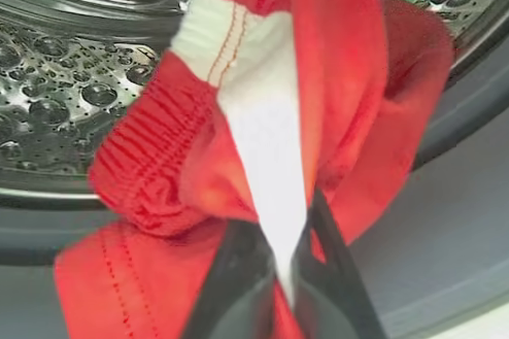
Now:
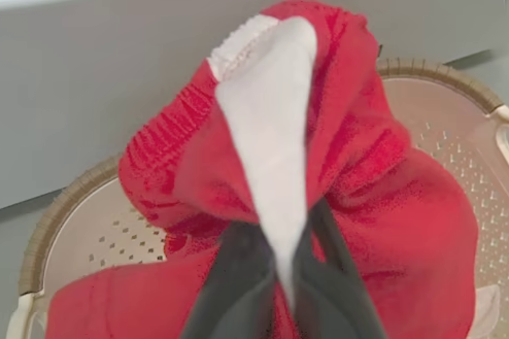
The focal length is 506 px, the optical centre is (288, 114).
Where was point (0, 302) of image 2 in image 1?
out of view
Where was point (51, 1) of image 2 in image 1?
out of view
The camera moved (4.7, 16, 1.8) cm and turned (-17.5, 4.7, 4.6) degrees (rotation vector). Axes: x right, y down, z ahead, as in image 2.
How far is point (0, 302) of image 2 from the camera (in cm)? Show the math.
In image 1: out of view, so can't triangulate
Depth by eye ~ 38.6 cm
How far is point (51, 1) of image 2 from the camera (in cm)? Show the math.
In image 1: out of view, so can't triangulate
Depth by eye ~ 22.0 cm
